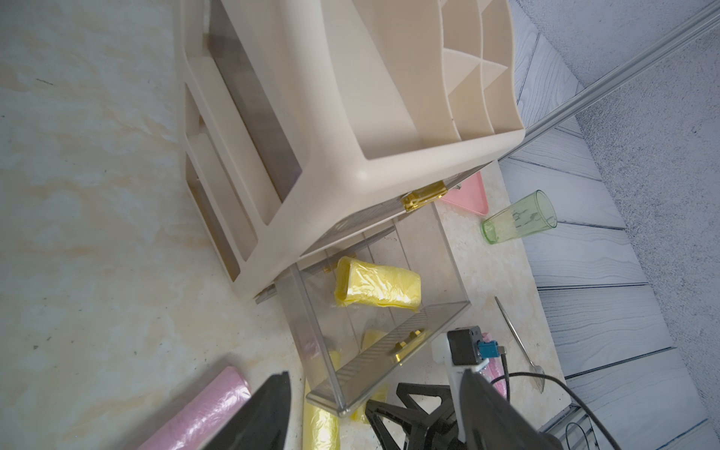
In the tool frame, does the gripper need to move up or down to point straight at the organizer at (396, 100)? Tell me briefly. Move the gripper up.
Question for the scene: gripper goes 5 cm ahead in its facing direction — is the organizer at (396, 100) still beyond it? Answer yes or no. yes
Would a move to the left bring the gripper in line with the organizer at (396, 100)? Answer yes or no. no
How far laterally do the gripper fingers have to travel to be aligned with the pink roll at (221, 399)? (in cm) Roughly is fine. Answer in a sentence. Lining my fingers up with the pink roll at (221, 399) takes a sideways move of 13 cm to the left.
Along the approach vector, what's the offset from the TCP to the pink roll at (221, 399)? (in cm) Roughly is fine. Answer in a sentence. Counting only the direction the gripper points, the pink roll at (221, 399) is ahead of the jaw tips by 8 cm.
